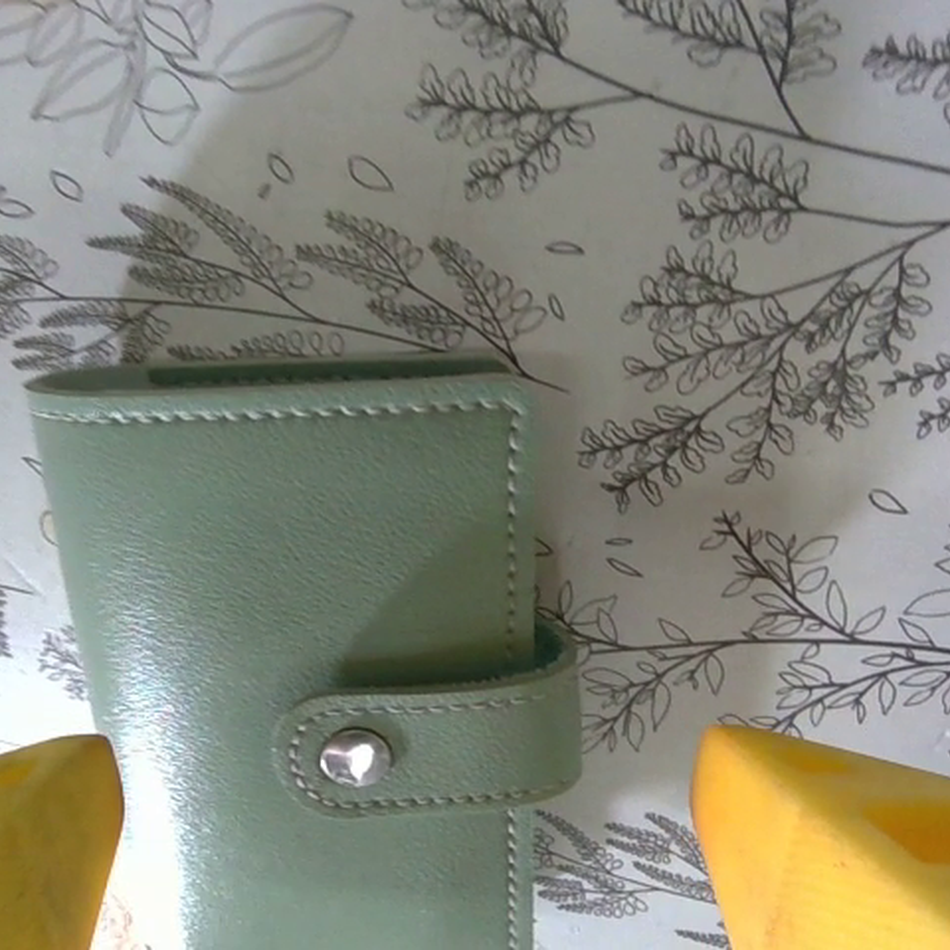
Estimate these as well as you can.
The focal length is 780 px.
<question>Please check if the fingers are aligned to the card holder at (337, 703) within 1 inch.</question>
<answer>Yes</answer>
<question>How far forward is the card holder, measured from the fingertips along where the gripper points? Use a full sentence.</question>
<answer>The axial distance from the jaws to the card holder is 0.6 inches.</answer>
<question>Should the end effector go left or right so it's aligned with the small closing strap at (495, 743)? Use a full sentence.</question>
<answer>To grasp the small closing strap, the jaws have to slide right.</answer>
